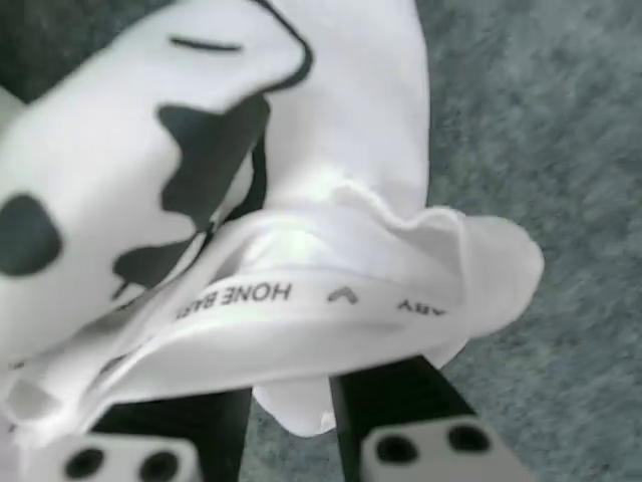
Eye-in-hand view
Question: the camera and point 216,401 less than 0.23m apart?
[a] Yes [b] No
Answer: a

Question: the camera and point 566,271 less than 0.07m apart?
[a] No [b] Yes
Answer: a

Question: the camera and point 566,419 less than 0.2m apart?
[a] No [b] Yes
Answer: b

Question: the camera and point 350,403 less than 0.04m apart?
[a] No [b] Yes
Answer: a

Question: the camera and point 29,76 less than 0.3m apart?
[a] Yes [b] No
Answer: a

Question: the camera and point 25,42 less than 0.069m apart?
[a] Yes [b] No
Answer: b

